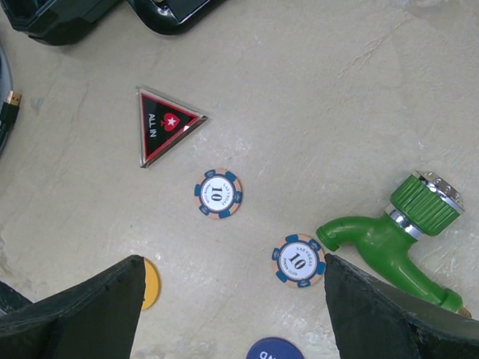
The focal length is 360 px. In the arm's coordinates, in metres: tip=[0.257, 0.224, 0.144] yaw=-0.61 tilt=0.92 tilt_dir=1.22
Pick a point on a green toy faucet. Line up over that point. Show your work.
Green toy faucet: pixel (400, 238)
Spot straight below the gripper: (289, 247)
Offset right in the picture: about 0.075 m
Offset up in the picture: about 0.007 m
Picture right, in the arm's axes = (cos(yaw), sin(yaw)) = (cos(-0.61), sin(-0.61)) = (0.820, -0.573)
Picture up, in the arm's axes = (-sin(yaw), cos(yaw)) = (0.573, 0.820)
Move = offset right * picture right + offset up * picture up = 0.075 * (0.820, -0.573) + 0.007 * (0.573, 0.820) = (0.066, -0.037) m
Goal = tip + move = (0.257, 0.224) + (0.066, -0.037) = (0.323, 0.187) m
Length of the move = sqrt(0.066^2 + (-0.037)^2) = 0.076 m
Lined up already (within 0.02 m)? 0.076 >= 0.02, so no
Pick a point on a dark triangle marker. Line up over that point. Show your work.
Dark triangle marker: pixel (166, 124)
Spot straight below the gripper: (289, 247)
Offset right in the picture: about -0.099 m
Offset up in the picture: about 0.100 m
Picture right, in the arm's axes = (cos(yaw), sin(yaw)) = (cos(-0.61), sin(-0.61)) = (0.820, -0.573)
Picture up, in the arm's axes = (-sin(yaw), cos(yaw)) = (0.573, 0.820)
Move = offset right * picture right + offset up * picture up = -0.099 * (0.820, -0.573) + 0.100 * (0.573, 0.820) = (-0.024, 0.139) m
Goal = tip + move = (0.257, 0.224) + (-0.024, 0.139) = (0.233, 0.363) m
Length of the move = sqrt((-0.024)^2 + 0.139^2) = 0.141 m
Lined up already (within 0.02 m)? 0.141 >= 0.02, so no
